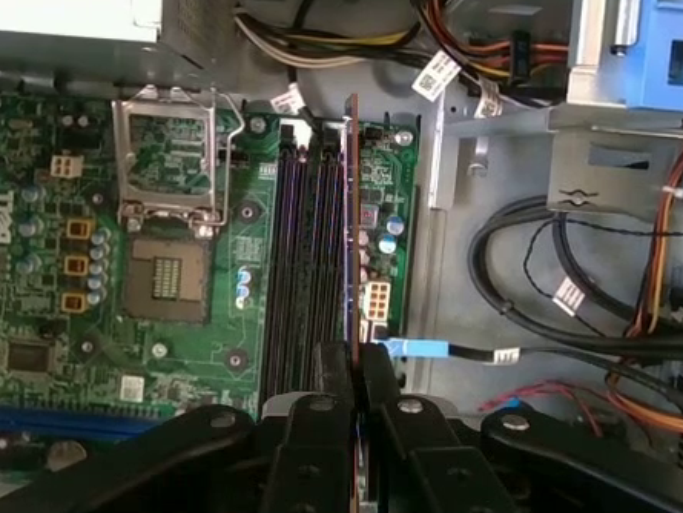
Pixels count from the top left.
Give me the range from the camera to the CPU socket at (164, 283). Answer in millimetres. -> About 304 mm
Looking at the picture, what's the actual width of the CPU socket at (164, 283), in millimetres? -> About 43 mm
